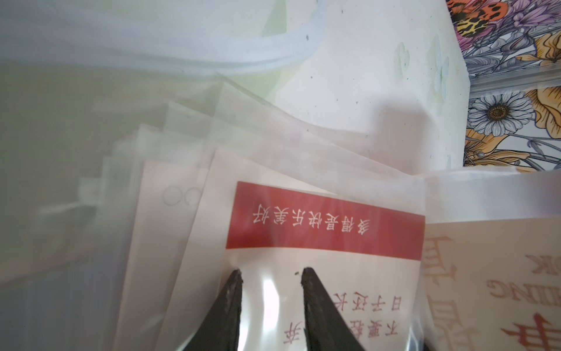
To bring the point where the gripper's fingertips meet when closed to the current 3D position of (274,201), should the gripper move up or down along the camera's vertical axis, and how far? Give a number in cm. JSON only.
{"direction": "up", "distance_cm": 3.5}

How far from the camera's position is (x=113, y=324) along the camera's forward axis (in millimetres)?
68

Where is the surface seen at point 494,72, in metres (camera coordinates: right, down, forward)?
(0.606, -0.250, 0.539)

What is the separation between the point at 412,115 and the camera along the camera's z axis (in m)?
0.260

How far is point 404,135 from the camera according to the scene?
0.245 meters

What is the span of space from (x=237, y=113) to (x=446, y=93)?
0.475m

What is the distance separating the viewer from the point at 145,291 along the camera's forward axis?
0.243 feet

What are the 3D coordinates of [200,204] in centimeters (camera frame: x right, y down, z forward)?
(-3.2, 1.4, 8.6)

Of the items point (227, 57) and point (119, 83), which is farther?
point (227, 57)

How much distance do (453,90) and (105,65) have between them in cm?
58.7

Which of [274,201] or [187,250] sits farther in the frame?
[274,201]

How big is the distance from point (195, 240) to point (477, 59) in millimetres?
745

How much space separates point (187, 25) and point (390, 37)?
216mm

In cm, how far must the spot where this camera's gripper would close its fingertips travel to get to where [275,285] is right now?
1.3

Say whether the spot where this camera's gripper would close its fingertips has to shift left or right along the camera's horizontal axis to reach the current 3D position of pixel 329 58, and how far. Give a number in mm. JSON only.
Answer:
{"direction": "right", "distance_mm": 39}

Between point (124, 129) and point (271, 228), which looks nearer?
point (124, 129)

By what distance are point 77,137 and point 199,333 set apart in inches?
2.66

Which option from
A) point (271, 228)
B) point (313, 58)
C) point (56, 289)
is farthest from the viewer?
point (313, 58)

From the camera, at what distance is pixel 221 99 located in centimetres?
9.0

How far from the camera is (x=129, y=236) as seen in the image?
0.070m

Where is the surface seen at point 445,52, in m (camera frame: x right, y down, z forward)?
(0.314, -0.202, 0.361)

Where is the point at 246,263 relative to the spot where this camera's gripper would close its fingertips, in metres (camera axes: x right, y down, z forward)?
(-0.014, -0.007, 0.002)

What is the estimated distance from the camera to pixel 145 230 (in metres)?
0.073

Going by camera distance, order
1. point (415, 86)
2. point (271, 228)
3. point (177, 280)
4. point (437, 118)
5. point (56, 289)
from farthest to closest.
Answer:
point (437, 118)
point (415, 86)
point (271, 228)
point (177, 280)
point (56, 289)

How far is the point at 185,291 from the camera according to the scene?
3.29 inches

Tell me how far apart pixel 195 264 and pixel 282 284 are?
0.049 m

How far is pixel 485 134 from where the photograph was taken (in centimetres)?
57.1
